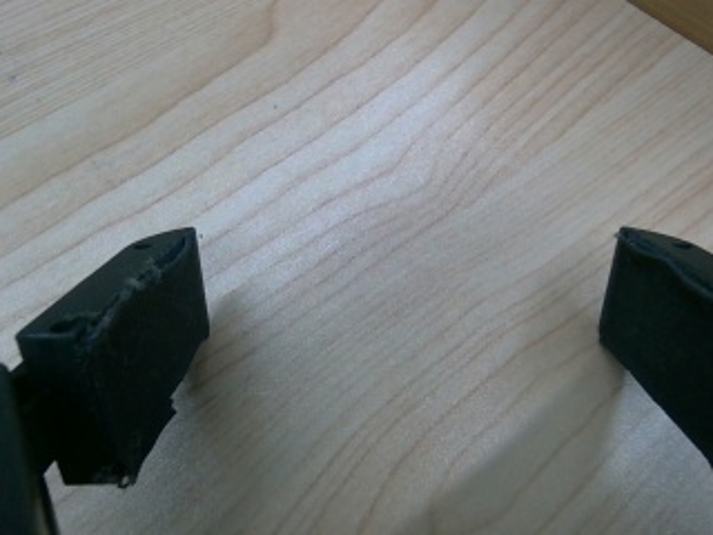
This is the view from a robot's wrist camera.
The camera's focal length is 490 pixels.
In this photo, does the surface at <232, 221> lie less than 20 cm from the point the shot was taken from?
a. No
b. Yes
b. Yes
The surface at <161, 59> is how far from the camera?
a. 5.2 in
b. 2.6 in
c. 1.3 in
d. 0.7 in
a. 5.2 in
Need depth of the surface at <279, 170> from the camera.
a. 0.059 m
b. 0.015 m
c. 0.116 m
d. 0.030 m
c. 0.116 m
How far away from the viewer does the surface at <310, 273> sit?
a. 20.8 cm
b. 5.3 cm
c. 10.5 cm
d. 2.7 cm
c. 10.5 cm
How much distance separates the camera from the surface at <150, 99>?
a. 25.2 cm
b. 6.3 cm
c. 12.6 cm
c. 12.6 cm
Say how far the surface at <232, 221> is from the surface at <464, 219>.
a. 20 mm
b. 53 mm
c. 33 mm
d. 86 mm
b. 53 mm
